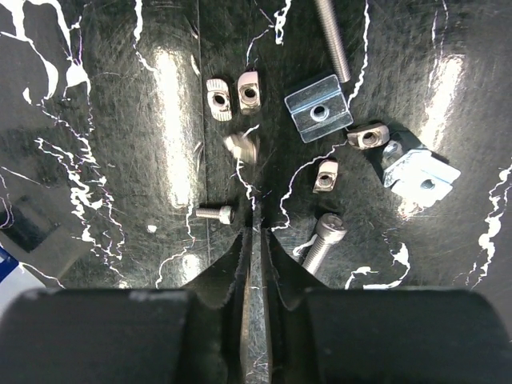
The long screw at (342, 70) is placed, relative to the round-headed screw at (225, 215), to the right in this shot.
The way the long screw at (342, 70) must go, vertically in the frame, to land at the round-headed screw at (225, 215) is down.
